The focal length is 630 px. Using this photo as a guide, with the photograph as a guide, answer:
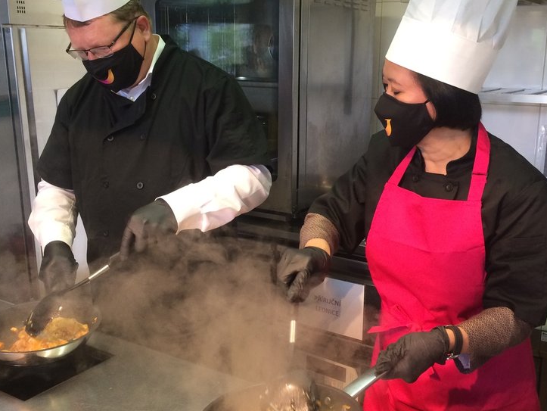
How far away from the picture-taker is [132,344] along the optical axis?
1.60 meters

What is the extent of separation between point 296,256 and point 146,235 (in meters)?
0.39

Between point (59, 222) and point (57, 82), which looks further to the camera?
point (57, 82)

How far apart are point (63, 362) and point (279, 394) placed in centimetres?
55

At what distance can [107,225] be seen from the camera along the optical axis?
1955 mm

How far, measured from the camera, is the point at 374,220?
1.62 metres

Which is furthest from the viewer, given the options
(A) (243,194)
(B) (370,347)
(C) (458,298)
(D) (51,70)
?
(D) (51,70)

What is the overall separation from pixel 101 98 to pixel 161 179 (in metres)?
0.33

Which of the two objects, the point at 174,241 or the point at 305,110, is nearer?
the point at 174,241

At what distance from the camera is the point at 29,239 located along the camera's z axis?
3237 mm

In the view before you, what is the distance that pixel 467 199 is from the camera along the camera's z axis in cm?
147

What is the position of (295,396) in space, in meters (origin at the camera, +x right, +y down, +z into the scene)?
(0.04, 0.37, 1.24)

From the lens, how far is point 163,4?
257cm

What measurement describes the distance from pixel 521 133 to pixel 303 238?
1.27 m

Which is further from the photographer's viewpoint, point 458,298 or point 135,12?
point 135,12

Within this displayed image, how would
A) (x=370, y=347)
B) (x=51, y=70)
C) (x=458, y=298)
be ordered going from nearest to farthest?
(x=458, y=298), (x=370, y=347), (x=51, y=70)

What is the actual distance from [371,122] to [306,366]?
112cm

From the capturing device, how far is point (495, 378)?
4.98 ft

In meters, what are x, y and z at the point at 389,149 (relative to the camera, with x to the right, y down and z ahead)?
(0.30, -0.15, 1.65)

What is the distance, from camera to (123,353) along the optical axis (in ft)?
5.06

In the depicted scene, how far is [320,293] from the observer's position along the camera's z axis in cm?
225

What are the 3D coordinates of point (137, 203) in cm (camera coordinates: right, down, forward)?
(-41, 0, 190)

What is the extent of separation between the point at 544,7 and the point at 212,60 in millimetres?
1305
